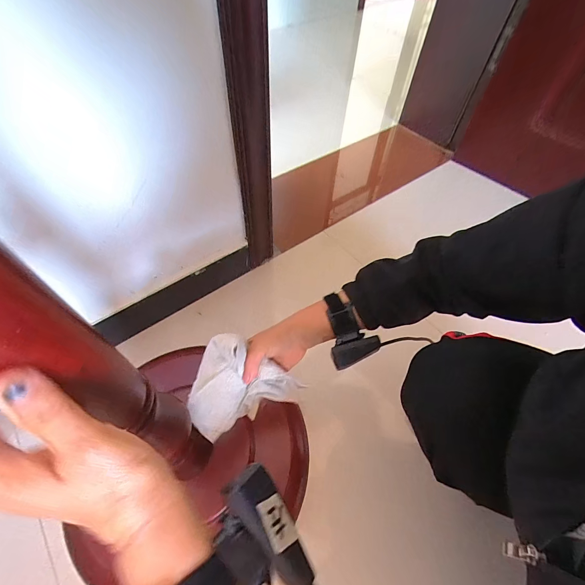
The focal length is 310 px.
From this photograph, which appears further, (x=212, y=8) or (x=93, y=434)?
(x=212, y=8)

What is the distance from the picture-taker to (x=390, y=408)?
71.5cm

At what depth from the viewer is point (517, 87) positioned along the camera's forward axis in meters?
0.93

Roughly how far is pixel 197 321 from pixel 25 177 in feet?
1.38

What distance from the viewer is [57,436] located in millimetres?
160

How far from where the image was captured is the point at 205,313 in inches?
29.65

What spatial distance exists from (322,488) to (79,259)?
66.3cm

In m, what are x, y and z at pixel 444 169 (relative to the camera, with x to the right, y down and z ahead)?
(0.536, -0.435, 1.093)

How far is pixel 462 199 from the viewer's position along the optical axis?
1146 mm

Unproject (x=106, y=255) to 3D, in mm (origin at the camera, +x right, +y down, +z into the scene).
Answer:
(-328, -66, 548)

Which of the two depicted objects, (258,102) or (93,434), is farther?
(258,102)

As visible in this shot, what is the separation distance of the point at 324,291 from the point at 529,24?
2.777ft

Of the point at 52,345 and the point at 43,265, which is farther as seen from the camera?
the point at 43,265

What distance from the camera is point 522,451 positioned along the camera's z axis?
0.684ft

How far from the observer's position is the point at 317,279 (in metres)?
0.95

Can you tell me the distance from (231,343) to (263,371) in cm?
6.0

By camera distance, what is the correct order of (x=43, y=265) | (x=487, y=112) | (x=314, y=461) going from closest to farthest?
(x=43, y=265) → (x=314, y=461) → (x=487, y=112)

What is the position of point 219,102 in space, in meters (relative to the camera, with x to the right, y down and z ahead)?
(-0.120, -0.314, 0.512)

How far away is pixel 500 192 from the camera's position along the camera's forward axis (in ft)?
3.78

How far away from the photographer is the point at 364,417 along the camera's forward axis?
2.353 ft

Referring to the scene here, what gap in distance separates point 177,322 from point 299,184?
29.48 inches

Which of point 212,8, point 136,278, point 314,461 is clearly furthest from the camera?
point 314,461

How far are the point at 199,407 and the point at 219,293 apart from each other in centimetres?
38.9
